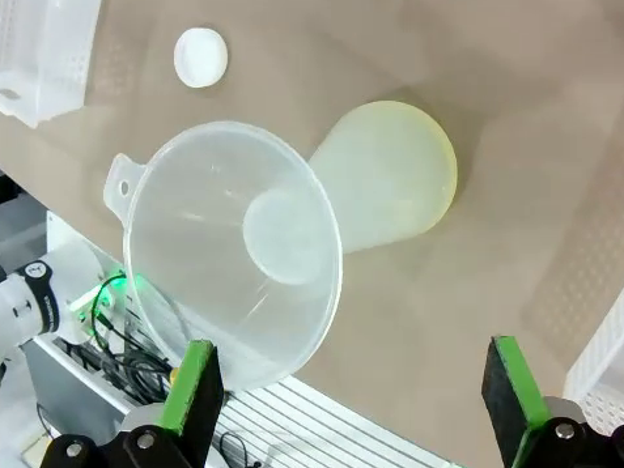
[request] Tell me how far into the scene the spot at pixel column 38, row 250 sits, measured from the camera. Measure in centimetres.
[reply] Roughly 210.7 centimetres.
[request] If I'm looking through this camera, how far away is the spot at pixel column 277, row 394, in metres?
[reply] Roughly 0.700 metres.
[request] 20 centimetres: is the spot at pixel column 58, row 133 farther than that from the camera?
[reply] Yes.
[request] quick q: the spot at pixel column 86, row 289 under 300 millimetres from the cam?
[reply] No.
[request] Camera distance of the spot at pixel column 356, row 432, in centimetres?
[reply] Roughly 65.0 centimetres.
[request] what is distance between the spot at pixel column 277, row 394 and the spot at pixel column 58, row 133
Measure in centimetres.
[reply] Roughly 48.7 centimetres.
